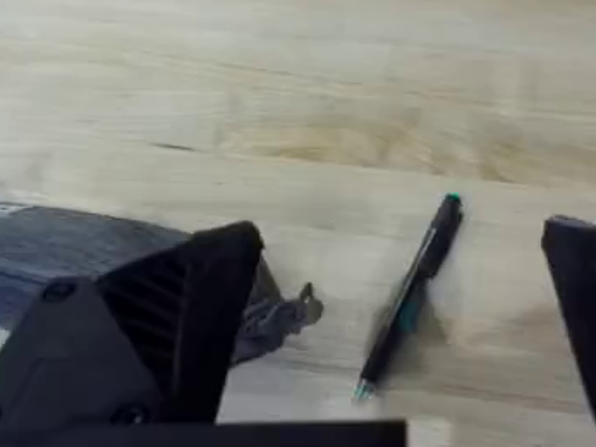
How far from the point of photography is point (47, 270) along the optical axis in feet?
1.17

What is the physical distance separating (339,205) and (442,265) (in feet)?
0.26

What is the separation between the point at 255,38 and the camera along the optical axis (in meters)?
0.46

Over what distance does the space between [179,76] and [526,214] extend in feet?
0.87

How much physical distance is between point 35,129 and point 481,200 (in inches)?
12.96

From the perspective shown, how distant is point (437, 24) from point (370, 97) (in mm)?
71

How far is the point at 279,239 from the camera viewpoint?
0.43 m

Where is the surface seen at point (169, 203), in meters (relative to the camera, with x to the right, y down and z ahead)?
(-0.087, -0.014, 0.454)

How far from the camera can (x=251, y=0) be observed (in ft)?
1.54

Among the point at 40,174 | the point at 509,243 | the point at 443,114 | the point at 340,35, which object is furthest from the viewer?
the point at 40,174

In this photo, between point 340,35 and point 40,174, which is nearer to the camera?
point 340,35

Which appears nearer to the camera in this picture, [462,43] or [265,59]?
[462,43]

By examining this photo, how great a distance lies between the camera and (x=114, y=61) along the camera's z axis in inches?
19.27

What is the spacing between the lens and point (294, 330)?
16.02 inches

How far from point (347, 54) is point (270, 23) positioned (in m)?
0.06

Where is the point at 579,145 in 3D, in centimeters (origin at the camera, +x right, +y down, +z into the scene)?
(18.2, -5.0, 38.5)

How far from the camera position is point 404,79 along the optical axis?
42.6 cm

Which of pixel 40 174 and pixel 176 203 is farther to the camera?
pixel 40 174

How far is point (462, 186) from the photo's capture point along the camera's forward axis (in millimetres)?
401

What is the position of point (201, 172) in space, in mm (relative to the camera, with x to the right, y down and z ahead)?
(-65, -36, 452)

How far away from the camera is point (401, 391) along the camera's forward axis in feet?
1.27

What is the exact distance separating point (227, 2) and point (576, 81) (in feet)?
0.85

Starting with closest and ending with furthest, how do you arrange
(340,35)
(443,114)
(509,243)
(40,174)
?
(509,243), (443,114), (340,35), (40,174)
